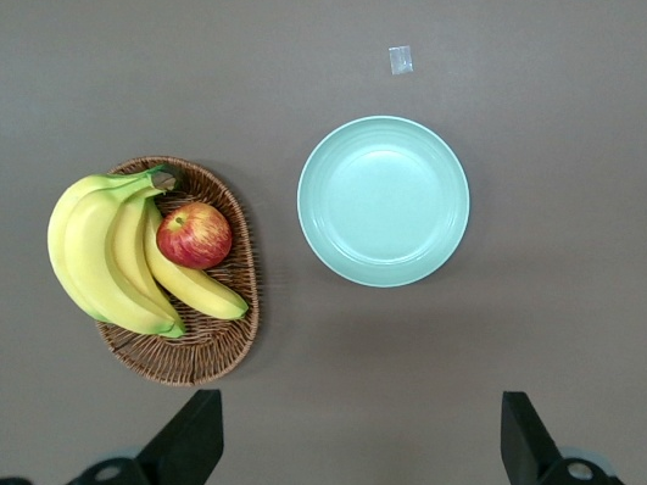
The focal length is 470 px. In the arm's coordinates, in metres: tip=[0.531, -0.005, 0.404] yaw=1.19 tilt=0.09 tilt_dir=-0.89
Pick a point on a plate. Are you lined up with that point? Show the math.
Plate: at (381, 200)
Spot straight below the gripper: (400, 216)
Error right in the image ≈ -0.022 m
Error up in the image ≈ 0.019 m
Image right, in the arm's axes = (cos(yaw), sin(yaw)) = (cos(1.19), sin(1.19)) = (0.372, 0.928)
Image up, in the arm's axes = (-sin(yaw), cos(yaw)) = (-0.928, 0.372)
Move = error right × image right + error up × image up = -0.022 × (0.372, 0.928) + 0.019 × (-0.928, 0.372) = (-0.026, -0.013) m
Target = tip + move = (0.531, -0.005) + (-0.026, -0.013) = (0.505, -0.018) m
Distance to move = √((-0.026)² + (-0.013)²) = 0.029 m
Lined up (within 0.02 m)? 0.029 ≥ 0.02, so no
